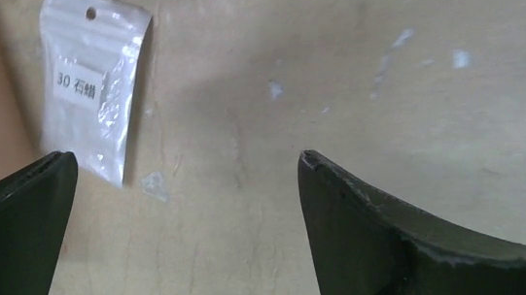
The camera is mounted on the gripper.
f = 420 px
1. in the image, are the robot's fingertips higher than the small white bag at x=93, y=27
no
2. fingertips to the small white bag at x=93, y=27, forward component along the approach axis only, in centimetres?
7.5 cm
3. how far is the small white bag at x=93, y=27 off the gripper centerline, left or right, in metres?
0.046 m left
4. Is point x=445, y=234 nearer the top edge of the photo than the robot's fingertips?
no
